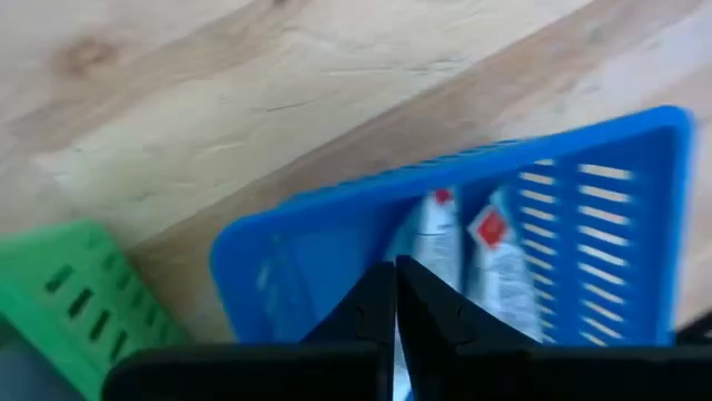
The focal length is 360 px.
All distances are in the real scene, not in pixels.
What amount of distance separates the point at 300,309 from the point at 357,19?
0.124 metres

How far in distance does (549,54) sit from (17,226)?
222 mm

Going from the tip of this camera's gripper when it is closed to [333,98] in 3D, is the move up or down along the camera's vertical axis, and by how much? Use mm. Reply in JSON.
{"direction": "up", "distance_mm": 61}

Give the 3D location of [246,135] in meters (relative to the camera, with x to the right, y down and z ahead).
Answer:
(-0.043, -0.027, 0.139)

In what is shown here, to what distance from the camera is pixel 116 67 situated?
0.396 ft

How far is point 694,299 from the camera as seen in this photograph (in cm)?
24.1

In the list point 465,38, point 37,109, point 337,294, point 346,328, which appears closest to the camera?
point 346,328

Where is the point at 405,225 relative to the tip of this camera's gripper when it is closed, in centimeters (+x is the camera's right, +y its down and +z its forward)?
(1.1, -0.9, 5.8)

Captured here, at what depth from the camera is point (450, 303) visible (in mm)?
74

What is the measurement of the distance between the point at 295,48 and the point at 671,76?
18.2 centimetres

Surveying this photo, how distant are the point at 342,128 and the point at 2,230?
5.11 inches

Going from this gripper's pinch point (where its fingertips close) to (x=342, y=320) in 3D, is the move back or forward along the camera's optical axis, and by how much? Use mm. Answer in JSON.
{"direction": "back", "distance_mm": 43}

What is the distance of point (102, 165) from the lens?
13.0cm

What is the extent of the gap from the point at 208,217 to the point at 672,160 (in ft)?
0.552

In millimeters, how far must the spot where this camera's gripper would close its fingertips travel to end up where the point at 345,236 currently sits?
62

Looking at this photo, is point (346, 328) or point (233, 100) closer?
point (346, 328)

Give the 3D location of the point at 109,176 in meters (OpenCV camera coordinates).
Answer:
(-0.092, -0.010, 0.132)

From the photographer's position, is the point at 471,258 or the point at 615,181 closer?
the point at 615,181

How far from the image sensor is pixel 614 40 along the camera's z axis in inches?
6.32

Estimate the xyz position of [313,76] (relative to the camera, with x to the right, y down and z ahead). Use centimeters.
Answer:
(-1.7, -4.9, 13.7)

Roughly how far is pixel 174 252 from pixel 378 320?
115 mm

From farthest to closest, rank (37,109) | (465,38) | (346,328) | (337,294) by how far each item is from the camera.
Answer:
1. (337,294)
2. (465,38)
3. (37,109)
4. (346,328)

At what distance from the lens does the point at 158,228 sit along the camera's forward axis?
14.3 cm

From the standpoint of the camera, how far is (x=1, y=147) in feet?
0.398

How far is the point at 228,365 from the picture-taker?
3.6 centimetres

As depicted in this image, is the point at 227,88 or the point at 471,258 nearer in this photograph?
the point at 227,88

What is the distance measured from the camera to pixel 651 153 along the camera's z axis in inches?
4.79
